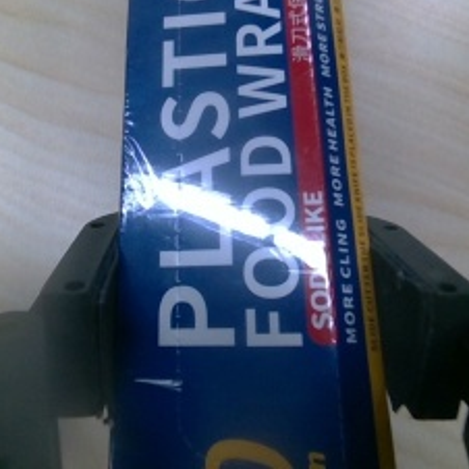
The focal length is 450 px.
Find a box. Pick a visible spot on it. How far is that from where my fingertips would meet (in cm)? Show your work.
Where the fingertips would meet: pixel (234, 245), depth ≈ 11.2 cm
Box: pixel (250, 387), depth ≈ 6.4 cm
Forward = object depth - fingertip depth = 6.4 - 11.2 = -4.8 cm
Right of the fingertips ≈ -0.1 cm
Down from the fingertips ≈ 1.7 cm
Total distance = √(forward² + right² + down²) = √((-4.8)² + (-0.1)² + 1.7²) = 5.1 cm
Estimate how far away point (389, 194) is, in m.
0.146
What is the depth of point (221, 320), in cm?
6.7
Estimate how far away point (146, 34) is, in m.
0.083
